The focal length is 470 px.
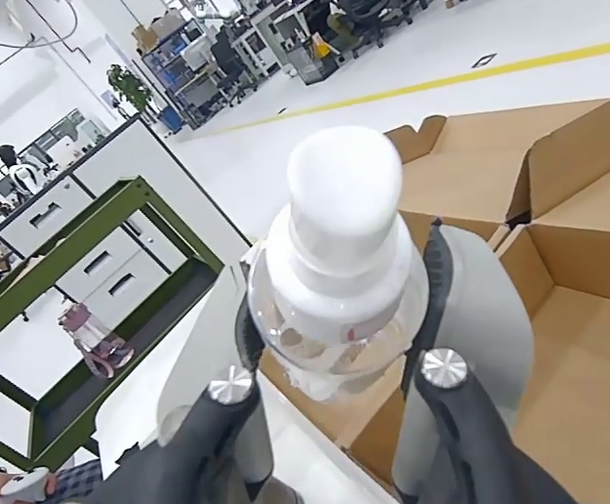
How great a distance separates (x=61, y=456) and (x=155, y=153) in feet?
4.190

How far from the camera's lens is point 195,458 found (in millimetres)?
76

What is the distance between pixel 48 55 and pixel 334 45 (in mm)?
3845

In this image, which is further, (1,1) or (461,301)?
(1,1)

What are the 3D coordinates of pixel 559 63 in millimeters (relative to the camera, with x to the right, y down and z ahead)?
(1096, -827, 1936)

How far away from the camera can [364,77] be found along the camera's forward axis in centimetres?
385.9

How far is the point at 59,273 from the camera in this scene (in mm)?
1025

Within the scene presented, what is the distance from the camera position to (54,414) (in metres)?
1.340

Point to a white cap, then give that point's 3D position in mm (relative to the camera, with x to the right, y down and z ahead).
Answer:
(337,231), at (4, -3, 74)

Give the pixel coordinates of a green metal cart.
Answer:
(63, 287)

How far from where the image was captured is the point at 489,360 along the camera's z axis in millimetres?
96

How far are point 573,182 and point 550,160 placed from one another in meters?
0.029

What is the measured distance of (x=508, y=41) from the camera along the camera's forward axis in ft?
8.233

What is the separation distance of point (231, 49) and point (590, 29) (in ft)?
16.882

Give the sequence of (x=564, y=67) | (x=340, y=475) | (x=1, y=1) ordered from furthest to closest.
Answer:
(x=564, y=67) → (x=1, y=1) → (x=340, y=475)

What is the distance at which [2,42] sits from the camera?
6084mm

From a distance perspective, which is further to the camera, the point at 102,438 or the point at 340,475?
the point at 102,438

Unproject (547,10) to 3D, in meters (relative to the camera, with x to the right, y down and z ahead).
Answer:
(1.348, -1.375, 2.505)

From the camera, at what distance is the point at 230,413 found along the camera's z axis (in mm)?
84
